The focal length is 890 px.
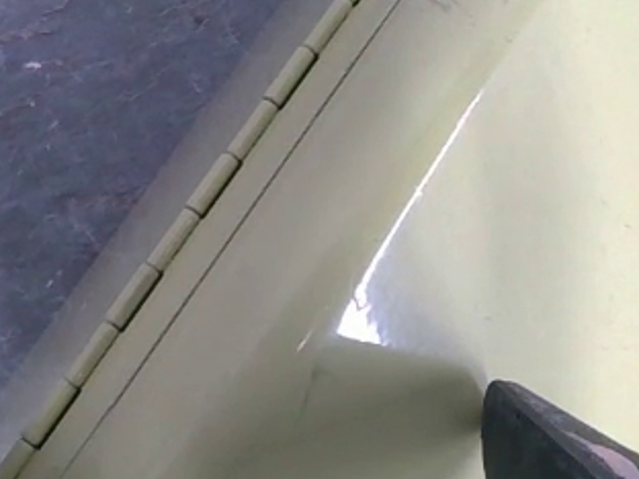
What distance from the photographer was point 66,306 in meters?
0.315

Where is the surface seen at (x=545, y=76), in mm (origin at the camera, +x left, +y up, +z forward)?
(-37, 27, 151)

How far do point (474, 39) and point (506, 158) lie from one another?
2.0cm

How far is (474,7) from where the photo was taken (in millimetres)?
148

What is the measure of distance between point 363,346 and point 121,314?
0.039 meters

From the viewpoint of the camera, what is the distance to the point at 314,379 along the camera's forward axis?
0.445ft

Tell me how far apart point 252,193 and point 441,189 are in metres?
0.030

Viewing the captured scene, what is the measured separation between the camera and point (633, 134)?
0.161 metres

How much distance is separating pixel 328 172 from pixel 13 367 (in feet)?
0.686

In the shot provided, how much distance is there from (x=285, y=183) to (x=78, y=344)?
0.042 m

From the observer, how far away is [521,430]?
128 mm

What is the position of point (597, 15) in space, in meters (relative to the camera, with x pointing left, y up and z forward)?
(-0.046, 0.037, 0.155)

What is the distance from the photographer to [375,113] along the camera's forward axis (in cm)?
14.4

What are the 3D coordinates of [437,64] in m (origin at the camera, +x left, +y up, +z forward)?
(-0.018, 0.028, 0.146)

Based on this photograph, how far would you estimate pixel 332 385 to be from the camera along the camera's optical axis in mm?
137

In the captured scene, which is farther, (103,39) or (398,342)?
(103,39)

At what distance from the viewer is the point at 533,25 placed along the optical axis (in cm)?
15.0

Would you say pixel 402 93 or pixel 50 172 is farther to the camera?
pixel 50 172

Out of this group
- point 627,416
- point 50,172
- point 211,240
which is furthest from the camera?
point 50,172

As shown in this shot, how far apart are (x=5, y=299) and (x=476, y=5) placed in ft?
0.721

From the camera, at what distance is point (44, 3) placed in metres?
0.317

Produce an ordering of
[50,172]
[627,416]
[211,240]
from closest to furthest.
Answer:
1. [211,240]
2. [627,416]
3. [50,172]

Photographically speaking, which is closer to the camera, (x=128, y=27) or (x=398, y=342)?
(x=398, y=342)
